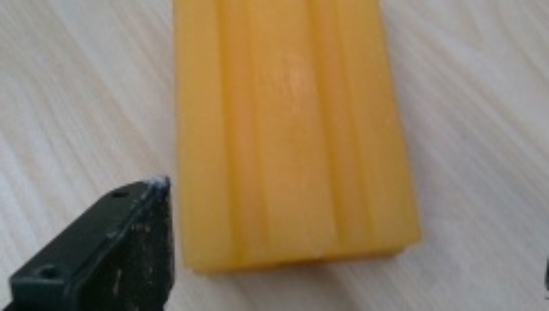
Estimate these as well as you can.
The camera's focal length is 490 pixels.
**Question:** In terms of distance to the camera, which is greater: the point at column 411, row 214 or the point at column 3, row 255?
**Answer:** the point at column 3, row 255

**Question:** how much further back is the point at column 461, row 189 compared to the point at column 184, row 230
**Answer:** around 3.3cm

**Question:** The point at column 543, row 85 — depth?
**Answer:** around 19.1cm

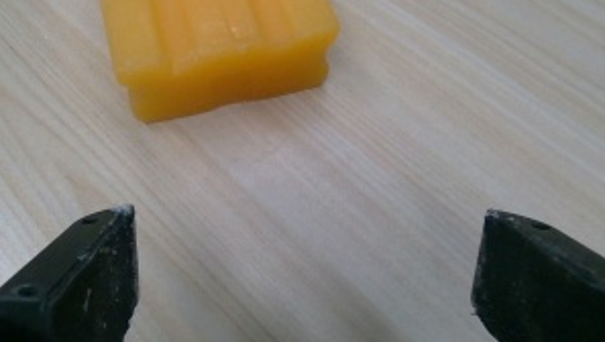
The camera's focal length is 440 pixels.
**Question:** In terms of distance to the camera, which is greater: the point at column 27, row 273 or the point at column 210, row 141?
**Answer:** the point at column 210, row 141

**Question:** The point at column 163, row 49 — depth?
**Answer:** around 13.3cm

